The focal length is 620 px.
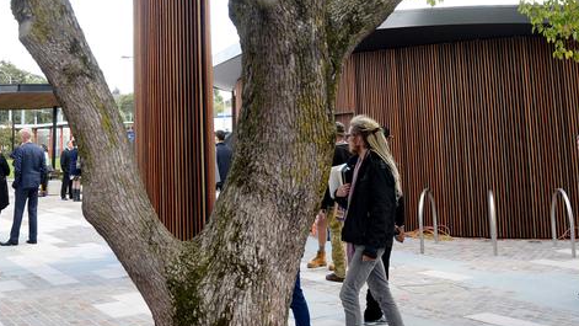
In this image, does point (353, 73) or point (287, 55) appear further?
point (353, 73)

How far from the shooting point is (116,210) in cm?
301

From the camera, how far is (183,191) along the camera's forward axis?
291 inches

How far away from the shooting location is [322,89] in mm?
3050

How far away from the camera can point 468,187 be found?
11.8m

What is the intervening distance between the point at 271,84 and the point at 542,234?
379 inches

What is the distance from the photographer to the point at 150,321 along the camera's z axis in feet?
20.0

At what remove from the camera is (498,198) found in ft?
37.7

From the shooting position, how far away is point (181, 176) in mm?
7407

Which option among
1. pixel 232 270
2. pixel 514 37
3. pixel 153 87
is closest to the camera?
pixel 232 270

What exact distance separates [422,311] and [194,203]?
292cm

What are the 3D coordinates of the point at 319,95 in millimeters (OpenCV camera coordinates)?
(146, -333, 3028)

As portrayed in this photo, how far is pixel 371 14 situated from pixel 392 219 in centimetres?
166

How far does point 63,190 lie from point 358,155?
18.1m

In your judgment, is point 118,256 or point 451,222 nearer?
point 118,256

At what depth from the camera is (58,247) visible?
11265mm

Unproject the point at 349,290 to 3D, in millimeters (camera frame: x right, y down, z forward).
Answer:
(427, 903, 4357)

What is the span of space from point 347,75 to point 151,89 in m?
6.62

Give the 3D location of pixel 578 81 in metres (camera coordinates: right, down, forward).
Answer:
(5.37, -1.51, 11.18)

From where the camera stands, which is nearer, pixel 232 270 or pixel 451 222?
pixel 232 270

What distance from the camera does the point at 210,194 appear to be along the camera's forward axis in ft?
24.3

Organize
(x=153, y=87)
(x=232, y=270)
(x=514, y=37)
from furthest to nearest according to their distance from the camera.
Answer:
(x=514, y=37) → (x=153, y=87) → (x=232, y=270)

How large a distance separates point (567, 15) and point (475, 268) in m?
3.82
